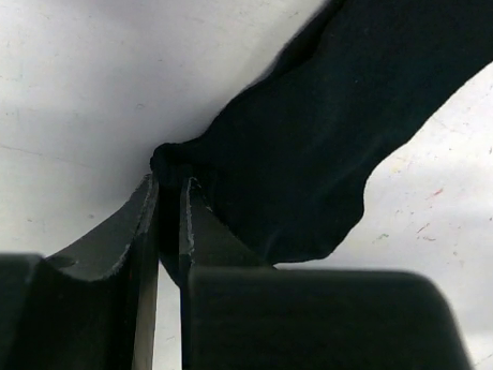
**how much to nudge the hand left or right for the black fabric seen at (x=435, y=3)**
Right: 9.7 cm

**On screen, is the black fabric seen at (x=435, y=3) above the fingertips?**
Yes

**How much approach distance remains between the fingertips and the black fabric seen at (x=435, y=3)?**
5.6 cm

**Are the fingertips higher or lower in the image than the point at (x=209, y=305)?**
Higher

